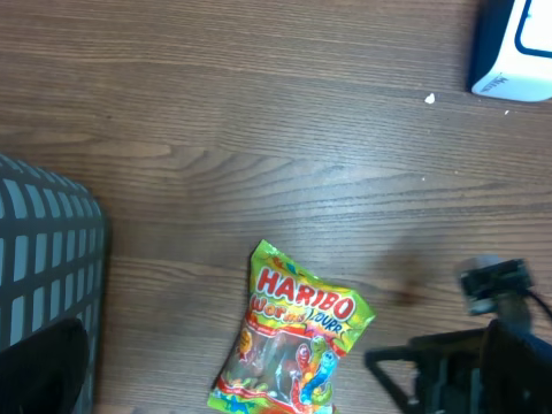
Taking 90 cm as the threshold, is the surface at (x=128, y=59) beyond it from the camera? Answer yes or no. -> No.
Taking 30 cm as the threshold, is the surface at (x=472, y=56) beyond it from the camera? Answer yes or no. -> Yes.
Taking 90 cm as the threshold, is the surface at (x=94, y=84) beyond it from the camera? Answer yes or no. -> No.
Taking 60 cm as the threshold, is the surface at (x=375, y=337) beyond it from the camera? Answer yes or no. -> No.
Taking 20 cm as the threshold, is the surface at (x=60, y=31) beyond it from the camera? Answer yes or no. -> Yes.
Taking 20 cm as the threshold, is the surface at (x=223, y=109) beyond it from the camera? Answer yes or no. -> Yes.
